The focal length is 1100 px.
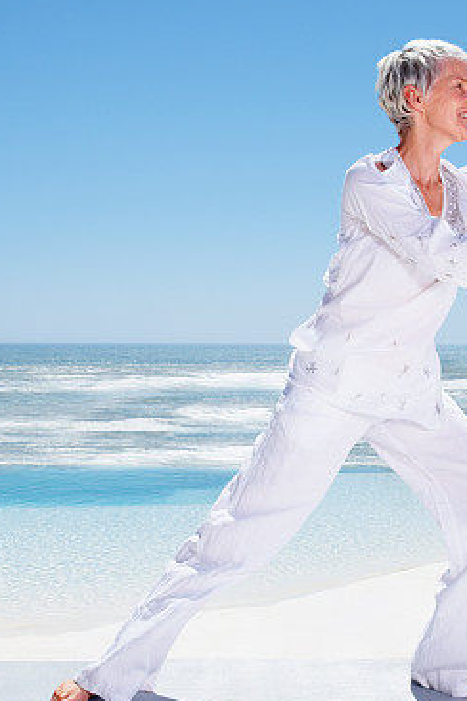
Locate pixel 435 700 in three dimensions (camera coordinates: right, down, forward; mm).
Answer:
(591, 1023, 3176)

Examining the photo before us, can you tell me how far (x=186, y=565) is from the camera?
3.12m

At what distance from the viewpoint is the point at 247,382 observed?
1131 inches

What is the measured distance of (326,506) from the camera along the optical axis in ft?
26.0

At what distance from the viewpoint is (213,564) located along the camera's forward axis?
3.09 metres

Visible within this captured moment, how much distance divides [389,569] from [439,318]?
311cm

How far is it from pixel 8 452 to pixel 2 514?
439cm

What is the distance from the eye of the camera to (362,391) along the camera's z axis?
3002 millimetres

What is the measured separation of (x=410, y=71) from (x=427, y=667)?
1.74m

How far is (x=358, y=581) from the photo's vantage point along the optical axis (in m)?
5.23

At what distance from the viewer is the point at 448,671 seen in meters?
3.22

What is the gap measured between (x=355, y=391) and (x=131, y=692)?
107 cm

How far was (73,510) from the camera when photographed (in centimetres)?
794

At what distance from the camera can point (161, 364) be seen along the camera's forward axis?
41.8 meters

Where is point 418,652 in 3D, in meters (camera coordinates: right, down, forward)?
(0.57, 0.92, 3.33)

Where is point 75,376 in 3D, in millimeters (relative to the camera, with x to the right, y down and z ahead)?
(-4594, 760, 32493)
